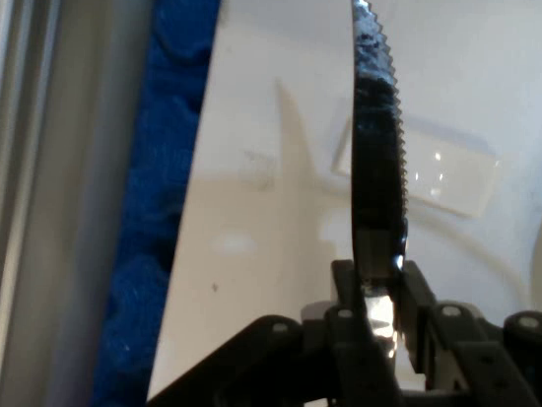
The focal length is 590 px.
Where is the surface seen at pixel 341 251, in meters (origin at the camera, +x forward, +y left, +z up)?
(0.318, -0.038, -0.026)

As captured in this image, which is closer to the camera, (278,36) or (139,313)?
(278,36)

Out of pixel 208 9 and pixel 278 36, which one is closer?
pixel 278 36

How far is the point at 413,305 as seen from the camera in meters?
0.15

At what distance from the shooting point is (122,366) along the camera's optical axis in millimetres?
579

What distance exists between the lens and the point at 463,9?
0.29m

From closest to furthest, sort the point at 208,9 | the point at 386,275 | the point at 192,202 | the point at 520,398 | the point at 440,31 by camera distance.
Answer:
the point at 520,398 < the point at 386,275 < the point at 440,31 < the point at 192,202 < the point at 208,9

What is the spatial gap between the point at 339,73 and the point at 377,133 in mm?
154

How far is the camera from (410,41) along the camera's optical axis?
301 millimetres

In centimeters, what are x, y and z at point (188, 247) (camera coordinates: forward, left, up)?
(33.5, 4.6, -2.5)

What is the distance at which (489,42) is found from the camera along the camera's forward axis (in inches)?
11.57

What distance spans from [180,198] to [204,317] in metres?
0.22

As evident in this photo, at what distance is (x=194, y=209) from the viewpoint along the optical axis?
33.2cm

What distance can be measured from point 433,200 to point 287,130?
3.29 inches

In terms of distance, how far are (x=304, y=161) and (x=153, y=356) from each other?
32.3 centimetres

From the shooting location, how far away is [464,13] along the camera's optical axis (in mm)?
295

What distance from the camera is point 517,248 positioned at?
301 mm

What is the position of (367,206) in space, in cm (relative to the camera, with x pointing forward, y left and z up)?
(16.7, -2.7, -0.1)

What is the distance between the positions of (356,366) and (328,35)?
0.757 feet

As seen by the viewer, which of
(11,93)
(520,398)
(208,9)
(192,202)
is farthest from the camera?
(208,9)

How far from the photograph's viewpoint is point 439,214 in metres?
0.30

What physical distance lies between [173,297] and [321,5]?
0.586 feet

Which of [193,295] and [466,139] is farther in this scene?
[193,295]
